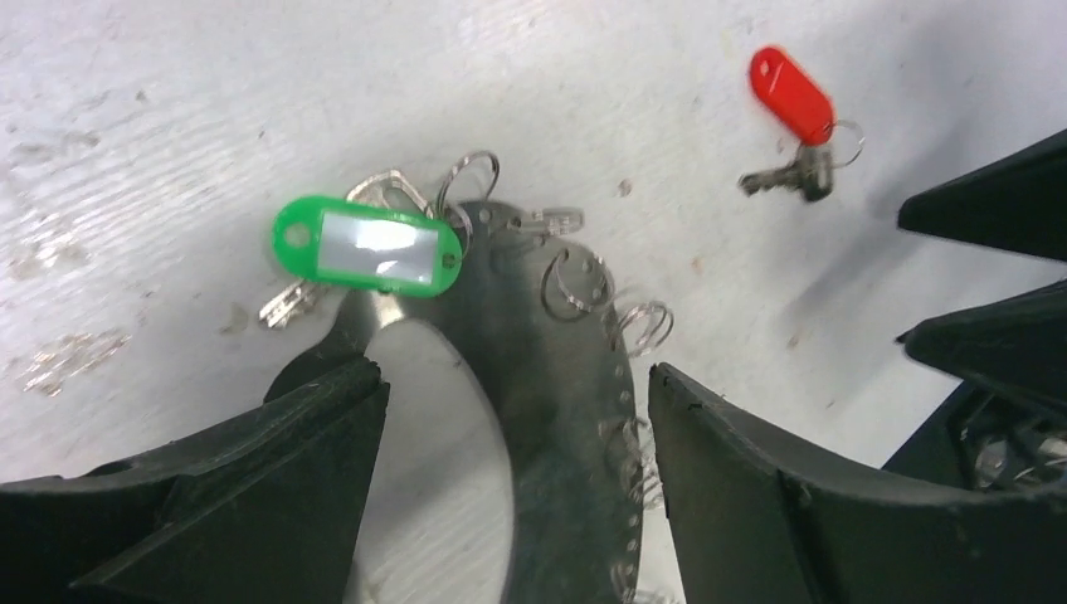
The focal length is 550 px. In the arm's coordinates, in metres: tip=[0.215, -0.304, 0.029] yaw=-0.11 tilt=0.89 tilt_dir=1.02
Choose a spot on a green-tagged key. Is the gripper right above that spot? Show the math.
Green-tagged key: pixel (346, 244)
Where the gripper would land: (483, 357)
Offset right in the picture: about -0.040 m
Offset up in the picture: about 0.034 m
Picture right, in the arm's axes = (cos(yaw), sin(yaw)) = (cos(-0.11), sin(-0.11)) = (0.994, -0.110)
Picture up, in the arm's axes = (-sin(yaw), cos(yaw)) = (0.110, 0.994)
Move = offset right * picture right + offset up * picture up = -0.040 * (0.994, -0.110) + 0.034 * (0.110, 0.994) = (-0.036, 0.038) m
Goal = tip + move = (0.215, -0.304) + (-0.036, 0.038) = (0.179, -0.266) m
Distance to move = sqrt((-0.036)^2 + 0.038^2) = 0.052 m
Lined up (within 0.02 m)? 0.052 >= 0.02, so no
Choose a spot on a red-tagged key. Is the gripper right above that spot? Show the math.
Red-tagged key: pixel (787, 91)
Where the gripper would land: (483, 357)
Offset right in the picture: about 0.123 m
Offset up in the picture: about 0.093 m
Picture right, in the arm's axes = (cos(yaw), sin(yaw)) = (cos(-0.11), sin(-0.11)) = (0.994, -0.110)
Picture up, in the arm's axes = (-sin(yaw), cos(yaw)) = (0.110, 0.994)
Move = offset right * picture right + offset up * picture up = 0.123 * (0.994, -0.110) + 0.093 * (0.110, 0.994) = (0.132, 0.079) m
Goal = tip + move = (0.215, -0.304) + (0.132, 0.079) = (0.347, -0.225) m
Distance to move = sqrt(0.132^2 + 0.079^2) = 0.154 m
Lined up (within 0.02 m)? 0.154 >= 0.02, so no
